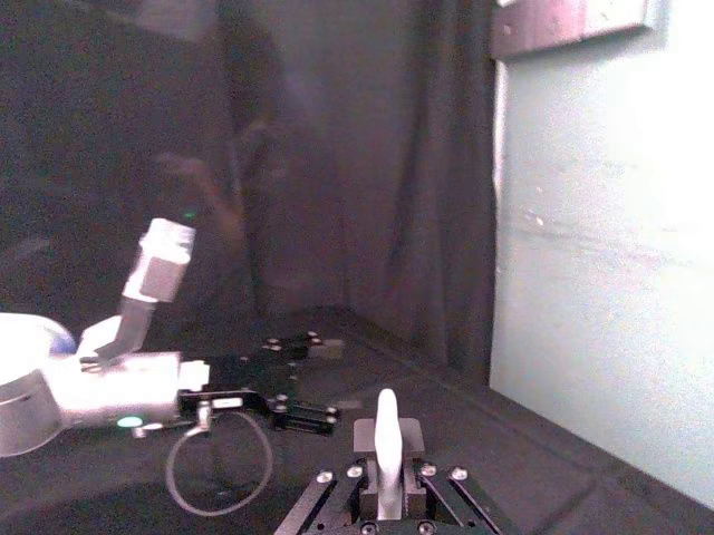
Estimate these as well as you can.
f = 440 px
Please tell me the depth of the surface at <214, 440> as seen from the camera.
Roughly 48.6 centimetres.
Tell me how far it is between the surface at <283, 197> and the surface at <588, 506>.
Roughly 64.2 centimetres.
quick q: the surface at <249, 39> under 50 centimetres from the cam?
No.
